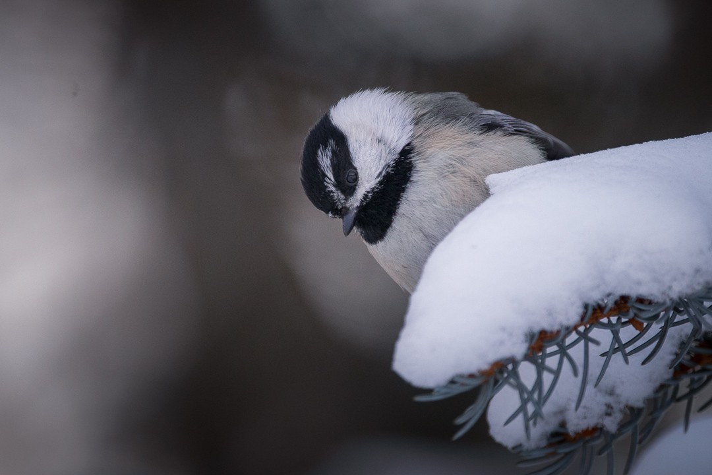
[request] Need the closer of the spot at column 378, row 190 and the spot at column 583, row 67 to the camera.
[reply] spot at column 378, row 190
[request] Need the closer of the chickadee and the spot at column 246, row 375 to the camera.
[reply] chickadee
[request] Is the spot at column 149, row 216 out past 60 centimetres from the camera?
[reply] nope
